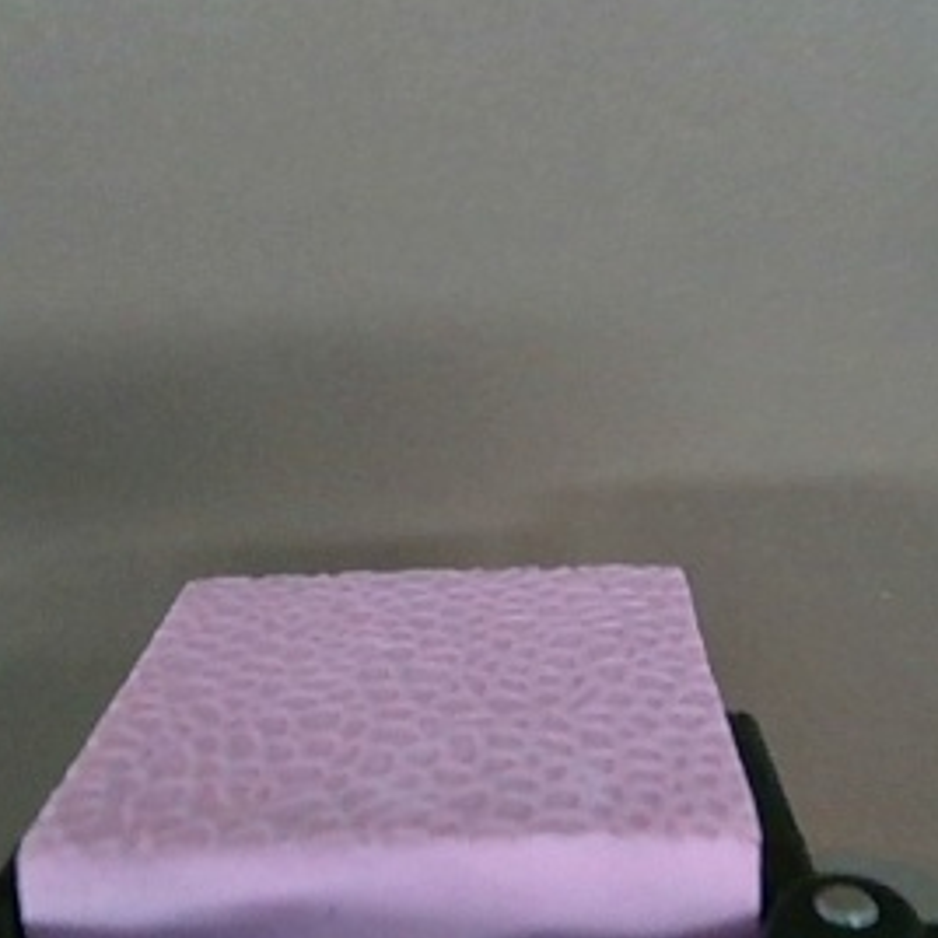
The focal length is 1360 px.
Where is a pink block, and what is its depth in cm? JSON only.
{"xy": [397, 838], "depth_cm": 10.5}
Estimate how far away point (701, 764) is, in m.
0.118
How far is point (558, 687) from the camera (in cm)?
13.1
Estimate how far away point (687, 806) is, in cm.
11.1
